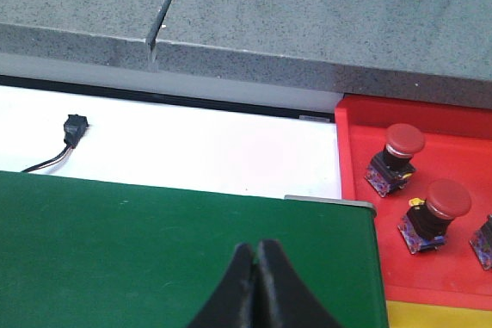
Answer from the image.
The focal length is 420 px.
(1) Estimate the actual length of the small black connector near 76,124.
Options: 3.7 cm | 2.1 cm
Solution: 3.7 cm
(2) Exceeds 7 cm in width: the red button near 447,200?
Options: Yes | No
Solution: No
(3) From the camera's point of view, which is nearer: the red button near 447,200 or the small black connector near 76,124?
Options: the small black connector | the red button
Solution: the red button
